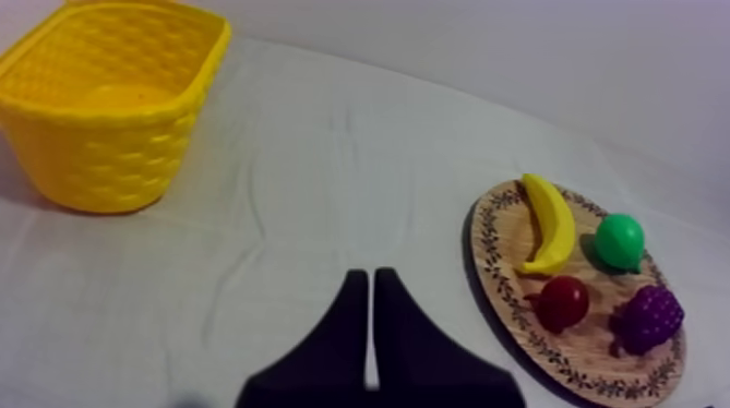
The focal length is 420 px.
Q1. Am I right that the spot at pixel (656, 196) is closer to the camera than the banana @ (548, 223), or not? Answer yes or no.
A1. No.

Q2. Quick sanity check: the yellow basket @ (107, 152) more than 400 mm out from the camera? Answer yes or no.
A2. No.

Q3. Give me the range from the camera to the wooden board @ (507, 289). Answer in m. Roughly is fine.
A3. 0.38 m.

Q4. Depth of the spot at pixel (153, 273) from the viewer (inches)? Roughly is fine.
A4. 12 in.

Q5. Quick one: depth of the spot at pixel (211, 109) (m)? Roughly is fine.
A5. 0.46 m.

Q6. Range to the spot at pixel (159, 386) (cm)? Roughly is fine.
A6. 23 cm.

